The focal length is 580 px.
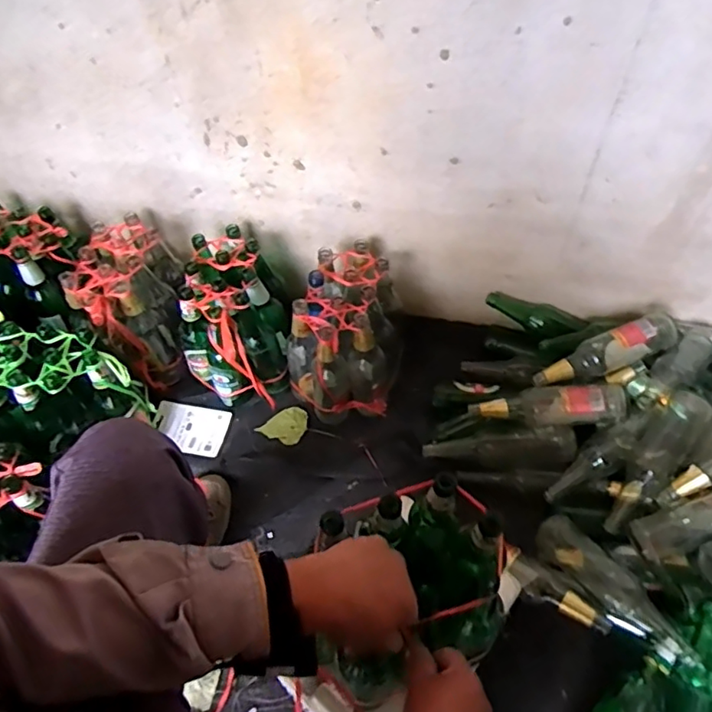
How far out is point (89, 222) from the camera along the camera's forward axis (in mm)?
1224

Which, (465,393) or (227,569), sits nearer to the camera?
(227,569)

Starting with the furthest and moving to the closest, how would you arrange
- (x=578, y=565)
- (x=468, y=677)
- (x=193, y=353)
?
1. (x=193, y=353)
2. (x=578, y=565)
3. (x=468, y=677)

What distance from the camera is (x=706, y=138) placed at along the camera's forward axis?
0.853m

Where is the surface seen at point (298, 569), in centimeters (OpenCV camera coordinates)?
(-4.9, 18.5, 50.2)

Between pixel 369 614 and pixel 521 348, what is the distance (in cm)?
79.3

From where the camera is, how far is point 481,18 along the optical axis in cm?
79.4

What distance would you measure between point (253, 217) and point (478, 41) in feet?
1.742

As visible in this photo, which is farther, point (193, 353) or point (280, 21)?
point (193, 353)

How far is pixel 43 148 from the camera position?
1.101 metres

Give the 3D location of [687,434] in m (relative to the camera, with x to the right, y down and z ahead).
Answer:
(0.564, 0.134, 0.988)

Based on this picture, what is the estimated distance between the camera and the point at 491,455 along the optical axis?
1027 millimetres

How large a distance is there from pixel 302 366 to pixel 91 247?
0.461m

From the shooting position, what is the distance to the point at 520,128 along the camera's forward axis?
2.947 ft

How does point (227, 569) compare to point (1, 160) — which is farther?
point (1, 160)

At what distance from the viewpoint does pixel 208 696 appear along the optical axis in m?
0.866

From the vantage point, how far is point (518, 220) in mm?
1034

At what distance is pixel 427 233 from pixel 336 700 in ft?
2.563

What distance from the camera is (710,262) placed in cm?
101.4

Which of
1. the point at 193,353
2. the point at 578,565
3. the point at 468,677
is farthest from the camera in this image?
the point at 193,353

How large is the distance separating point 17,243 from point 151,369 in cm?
34.6

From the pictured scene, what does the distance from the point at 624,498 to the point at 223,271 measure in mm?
810

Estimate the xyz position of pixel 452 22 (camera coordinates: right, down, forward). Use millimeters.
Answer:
(135, -464, 807)
